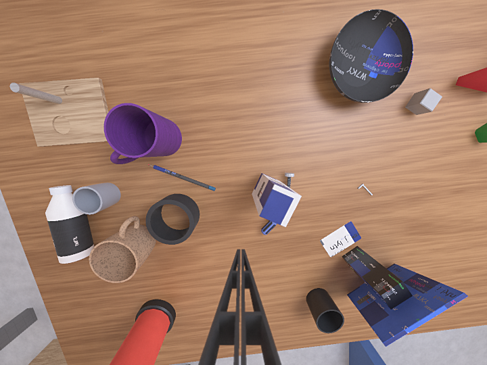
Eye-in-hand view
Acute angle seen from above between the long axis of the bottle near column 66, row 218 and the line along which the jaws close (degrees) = 86
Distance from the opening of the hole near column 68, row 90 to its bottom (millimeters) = 4
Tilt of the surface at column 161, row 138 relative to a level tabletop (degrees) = 90
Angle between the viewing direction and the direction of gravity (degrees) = 10
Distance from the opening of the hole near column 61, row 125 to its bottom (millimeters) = 3
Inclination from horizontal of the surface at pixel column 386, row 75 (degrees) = 30
